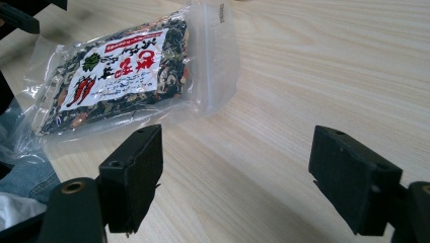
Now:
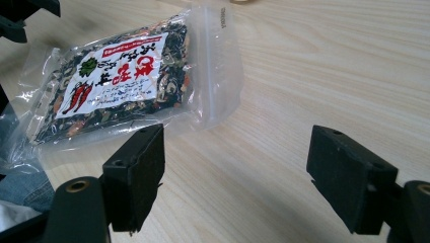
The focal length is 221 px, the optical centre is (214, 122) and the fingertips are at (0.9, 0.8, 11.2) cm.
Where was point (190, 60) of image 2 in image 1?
[189, 53]
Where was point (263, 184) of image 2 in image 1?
[259, 168]
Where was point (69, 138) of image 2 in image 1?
[73, 129]
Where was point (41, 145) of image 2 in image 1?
[46, 136]
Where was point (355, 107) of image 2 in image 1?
[348, 95]
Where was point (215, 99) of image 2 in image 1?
[213, 90]
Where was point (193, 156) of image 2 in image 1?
[191, 143]
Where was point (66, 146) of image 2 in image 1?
[70, 136]
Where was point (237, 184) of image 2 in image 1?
[234, 169]
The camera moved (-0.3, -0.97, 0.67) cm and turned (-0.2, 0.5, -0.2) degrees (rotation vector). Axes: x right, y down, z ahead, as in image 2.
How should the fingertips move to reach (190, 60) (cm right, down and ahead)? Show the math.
Same point in image 1: (189, 53)
Lens distortion: small
Corrected for the turn = (189, 53) rotated by (0.2, -0.5, 0.2) degrees = (187, 52)
Disparity in y = 52 - 60 = -8 px, too small to triangulate
Depth ≈ 21.7 cm
Right of the camera = (x - centre x) × depth / focal length = (190 - 214) × 21.7 / 221 = -2.4 cm
Down from the camera = (y - centre y) × depth / focal length = (60 - 122) × 21.7 / 221 = -6.1 cm
From the fingertips = (right, down, depth) - fingertips = (-2.4, -6.1, 21.7) - (0.9, 0.8, 11.2) = (-3.3, -6.9, 10.5) cm
Would closing now pinch that exact spot? no
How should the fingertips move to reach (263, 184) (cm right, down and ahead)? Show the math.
Same point in image 1: (259, 168)
Lens distortion: small
Corrected for the turn = (259, 168) rotated by (0.2, -0.5, 0.2) degrees = (257, 167)
Disparity in y = 167 - 184 = -17 px
Pixels from centre = 167 - 122 = 45 px
Depth = (focal length × move down - pixels from centre × move ahead) / disparity = (221 × (-0.97) - 45 × 0.67) / (-17) = (-214.37 - 30.15) / (-17) = -244.52 / (-17) = 14.4 cm
Right of the camera = (x - centre x) × depth / focal length = (263 - 214) × 14.4 / 221 = 3.2 cm
Down from the camera = (y - centre y) × depth / focal length = (184 - 122) × 14.4 / 221 = 4.0 cm
From the fingertips = (right, down, depth) - fingertips = (3.2, 4.0, 14.4) - (0.9, 0.8, 11.2) = (2.3, 3.2, 3.2) cm
Would closing now pinch that exact spot? no
